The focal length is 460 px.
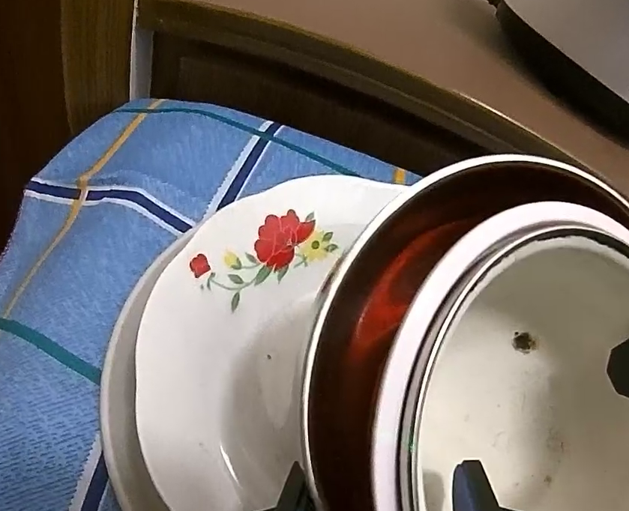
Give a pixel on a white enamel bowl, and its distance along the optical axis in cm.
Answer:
(544,409), 12.6 cm

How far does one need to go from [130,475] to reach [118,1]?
252mm

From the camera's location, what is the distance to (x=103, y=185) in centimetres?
21.1

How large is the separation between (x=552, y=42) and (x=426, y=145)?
135 millimetres

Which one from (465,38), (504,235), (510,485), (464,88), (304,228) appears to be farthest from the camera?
(465,38)

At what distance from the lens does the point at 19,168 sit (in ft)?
0.957

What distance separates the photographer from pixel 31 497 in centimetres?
12.0

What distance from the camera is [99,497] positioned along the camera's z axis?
12.7 cm

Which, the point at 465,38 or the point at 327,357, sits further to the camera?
the point at 465,38

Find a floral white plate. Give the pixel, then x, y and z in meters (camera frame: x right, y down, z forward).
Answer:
(229, 319), at (-0.030, 0.022, 0.159)

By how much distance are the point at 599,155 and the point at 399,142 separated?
5.64 inches

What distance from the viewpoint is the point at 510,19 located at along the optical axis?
0.320 m

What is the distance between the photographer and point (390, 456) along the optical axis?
7.7 centimetres

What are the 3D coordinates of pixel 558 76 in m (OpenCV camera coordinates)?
(0.180, -0.150, 0.304)

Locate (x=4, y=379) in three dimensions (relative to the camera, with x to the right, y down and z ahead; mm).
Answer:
(-121, 39, 143)

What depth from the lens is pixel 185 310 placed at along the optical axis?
5.73 inches

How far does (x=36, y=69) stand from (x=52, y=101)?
2.5 cm

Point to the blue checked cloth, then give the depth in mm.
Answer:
(4, 379), 143 mm

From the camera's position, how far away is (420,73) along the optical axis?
0.862 ft

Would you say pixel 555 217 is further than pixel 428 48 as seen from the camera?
No
